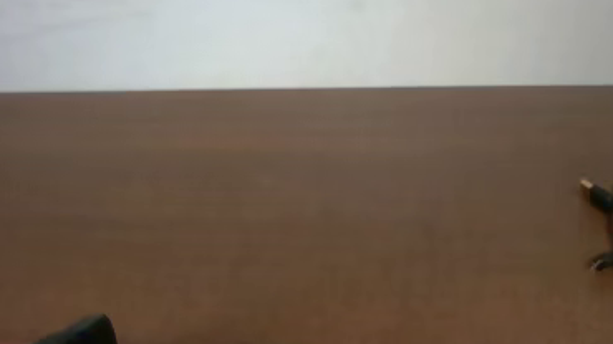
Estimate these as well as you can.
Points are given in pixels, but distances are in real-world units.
The vector from point column 183, row 315 to point column 512, row 17 has a length of 0.438 m.
The distance between the lens and point column 148, row 86 is 0.685 m.
Of the two, point column 424, row 138 and point column 194, row 286, the farther is point column 424, row 138.
From point column 148, row 86 to point column 62, row 250 it is 0.305 m.
